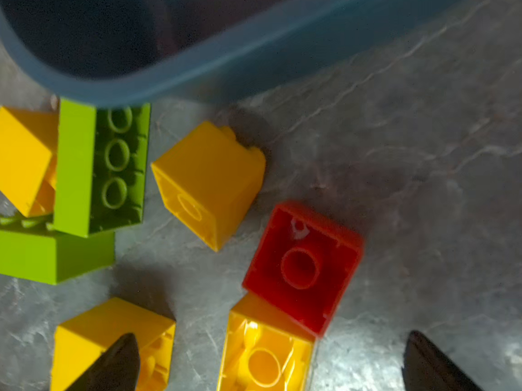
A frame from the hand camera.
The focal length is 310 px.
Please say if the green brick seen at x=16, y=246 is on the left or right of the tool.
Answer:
Going by the photo, left.
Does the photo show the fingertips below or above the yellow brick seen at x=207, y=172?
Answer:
The fingertips appear below the yellow brick seen at x=207, y=172 in the photo.
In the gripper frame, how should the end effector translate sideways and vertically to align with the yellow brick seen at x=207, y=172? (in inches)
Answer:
The gripper should go 0.8 in left and 1.5 in up.
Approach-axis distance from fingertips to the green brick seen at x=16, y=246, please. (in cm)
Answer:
Approx. 5.0 cm.
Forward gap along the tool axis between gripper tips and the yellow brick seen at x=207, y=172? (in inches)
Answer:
1.6 in ahead.
